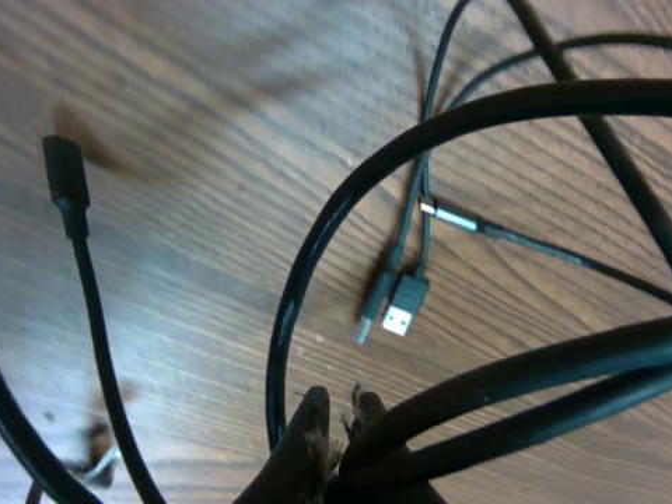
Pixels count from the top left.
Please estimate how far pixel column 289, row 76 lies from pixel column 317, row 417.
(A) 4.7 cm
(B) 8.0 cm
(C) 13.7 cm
C

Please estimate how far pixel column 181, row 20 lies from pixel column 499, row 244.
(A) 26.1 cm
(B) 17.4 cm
B

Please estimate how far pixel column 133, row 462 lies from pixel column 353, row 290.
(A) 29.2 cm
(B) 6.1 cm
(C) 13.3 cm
C

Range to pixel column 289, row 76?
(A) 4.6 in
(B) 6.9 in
B

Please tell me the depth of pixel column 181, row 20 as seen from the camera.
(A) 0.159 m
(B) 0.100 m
A

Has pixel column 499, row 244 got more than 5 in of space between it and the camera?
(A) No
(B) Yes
B

